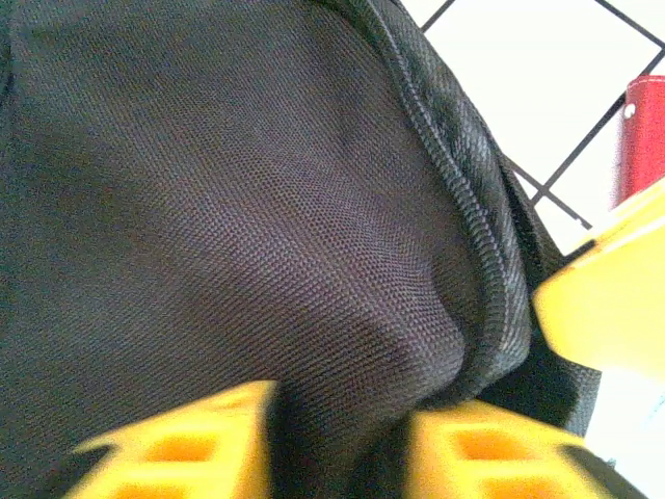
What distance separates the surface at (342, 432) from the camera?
It's roughly 0.078 m from the lens.
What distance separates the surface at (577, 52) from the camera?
It's roughly 0.210 m from the lens.
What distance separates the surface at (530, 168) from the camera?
It's roughly 0.203 m from the lens.
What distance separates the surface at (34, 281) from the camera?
It's roughly 0.105 m from the lens.
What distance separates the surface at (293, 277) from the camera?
It's roughly 0.080 m from the lens.
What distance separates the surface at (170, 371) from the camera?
It's roughly 0.088 m from the lens.
